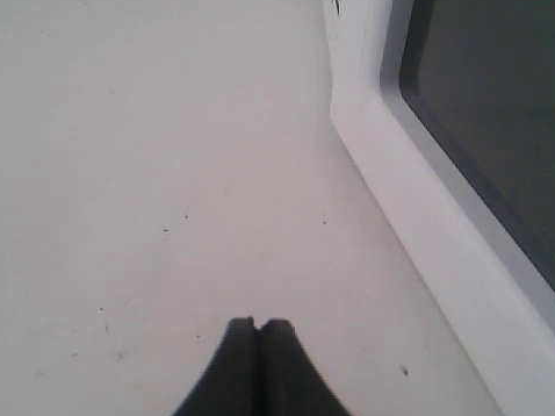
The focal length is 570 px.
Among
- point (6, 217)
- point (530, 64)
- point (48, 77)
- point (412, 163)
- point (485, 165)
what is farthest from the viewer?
point (48, 77)

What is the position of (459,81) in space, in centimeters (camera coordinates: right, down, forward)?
(7.8, -5.4, 25.1)

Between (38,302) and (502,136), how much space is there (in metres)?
0.225

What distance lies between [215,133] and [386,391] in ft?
0.694

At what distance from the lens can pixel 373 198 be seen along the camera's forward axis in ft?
1.147

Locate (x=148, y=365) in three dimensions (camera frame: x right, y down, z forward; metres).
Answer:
(-0.059, 0.071, 0.257)

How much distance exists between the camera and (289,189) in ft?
1.154

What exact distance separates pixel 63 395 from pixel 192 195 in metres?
0.139

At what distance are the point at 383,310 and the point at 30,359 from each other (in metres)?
0.168

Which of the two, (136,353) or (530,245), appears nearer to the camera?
(530,245)

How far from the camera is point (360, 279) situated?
0.987ft

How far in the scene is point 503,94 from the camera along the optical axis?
0.734 feet

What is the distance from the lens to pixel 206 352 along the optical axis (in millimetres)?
264

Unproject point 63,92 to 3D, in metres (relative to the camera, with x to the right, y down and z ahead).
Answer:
(-0.161, -0.087, 0.425)

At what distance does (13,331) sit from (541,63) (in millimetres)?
249

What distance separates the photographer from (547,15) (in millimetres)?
195

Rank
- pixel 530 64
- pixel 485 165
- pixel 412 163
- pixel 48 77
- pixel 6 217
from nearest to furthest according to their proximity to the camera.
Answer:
pixel 530 64 → pixel 485 165 → pixel 412 163 → pixel 6 217 → pixel 48 77

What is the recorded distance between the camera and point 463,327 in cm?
26.3

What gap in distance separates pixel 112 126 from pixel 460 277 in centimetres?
25.6

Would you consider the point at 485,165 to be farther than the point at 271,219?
No

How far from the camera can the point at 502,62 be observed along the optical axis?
22.1 cm

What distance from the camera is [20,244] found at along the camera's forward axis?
1.015ft

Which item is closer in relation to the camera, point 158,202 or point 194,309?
point 194,309
